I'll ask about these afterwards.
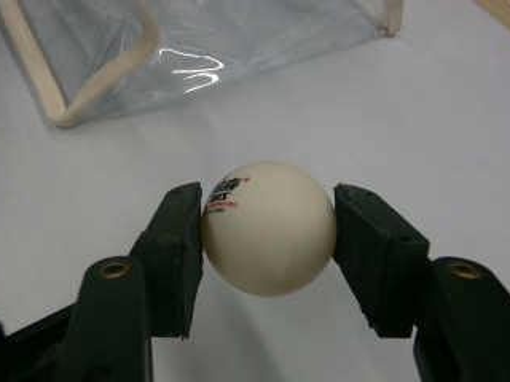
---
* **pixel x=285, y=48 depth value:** 239mm
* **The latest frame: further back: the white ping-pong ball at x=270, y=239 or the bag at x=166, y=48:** the bag
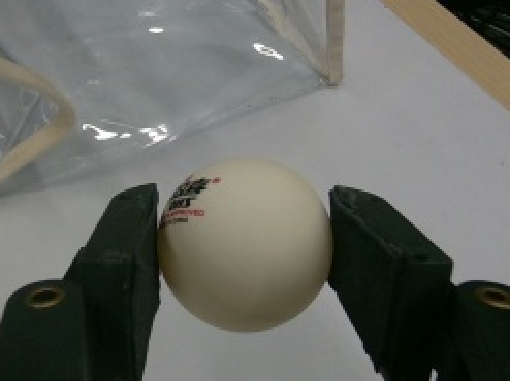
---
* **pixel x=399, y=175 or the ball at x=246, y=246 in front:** the ball at x=246, y=246
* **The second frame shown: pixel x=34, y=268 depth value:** 199mm
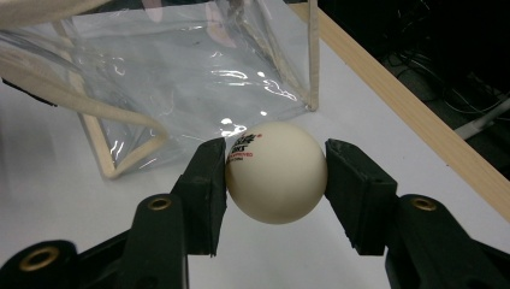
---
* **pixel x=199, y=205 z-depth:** 71mm
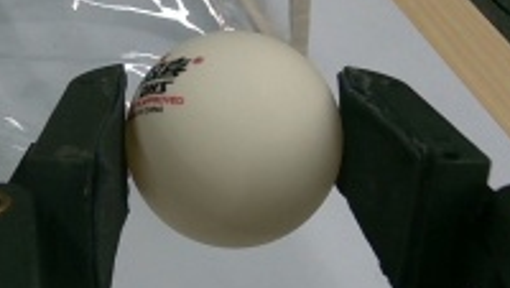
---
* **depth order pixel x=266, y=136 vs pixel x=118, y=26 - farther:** pixel x=118, y=26
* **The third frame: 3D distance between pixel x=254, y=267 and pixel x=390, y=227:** 170mm
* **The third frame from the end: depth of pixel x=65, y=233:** 213mm
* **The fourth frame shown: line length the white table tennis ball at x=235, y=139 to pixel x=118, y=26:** 256mm
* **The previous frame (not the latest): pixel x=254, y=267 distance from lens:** 217mm
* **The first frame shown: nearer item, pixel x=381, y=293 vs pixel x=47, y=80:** pixel x=381, y=293
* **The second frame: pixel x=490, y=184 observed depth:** 303mm
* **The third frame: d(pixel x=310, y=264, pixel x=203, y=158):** 185mm
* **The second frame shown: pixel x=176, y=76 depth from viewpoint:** 294mm
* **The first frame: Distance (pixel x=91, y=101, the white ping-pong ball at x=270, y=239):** 131mm
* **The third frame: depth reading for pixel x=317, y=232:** 244mm
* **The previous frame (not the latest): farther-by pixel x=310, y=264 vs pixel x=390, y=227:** 155mm
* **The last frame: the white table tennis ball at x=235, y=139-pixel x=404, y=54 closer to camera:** the white table tennis ball at x=235, y=139
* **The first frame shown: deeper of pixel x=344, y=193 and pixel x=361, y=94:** pixel x=361, y=94
